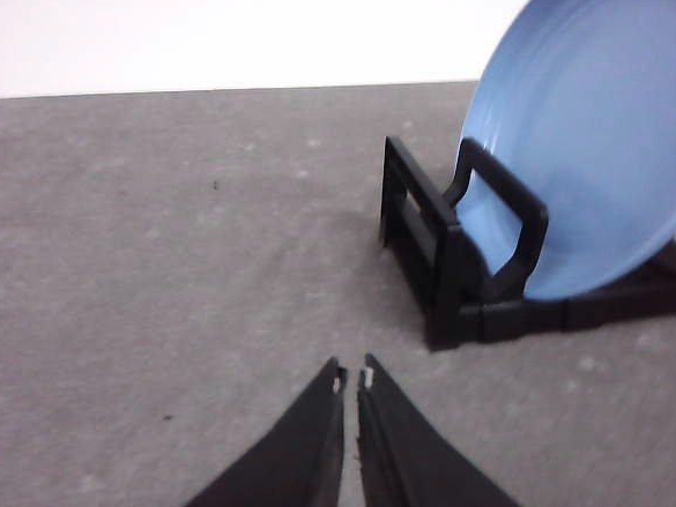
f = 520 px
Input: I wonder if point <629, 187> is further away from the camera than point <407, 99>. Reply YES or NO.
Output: NO
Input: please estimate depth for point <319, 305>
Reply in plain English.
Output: The distance from the camera to point <319, 305> is 327mm.
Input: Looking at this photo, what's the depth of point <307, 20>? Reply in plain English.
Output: The estimated depth of point <307, 20> from the camera is 657mm.
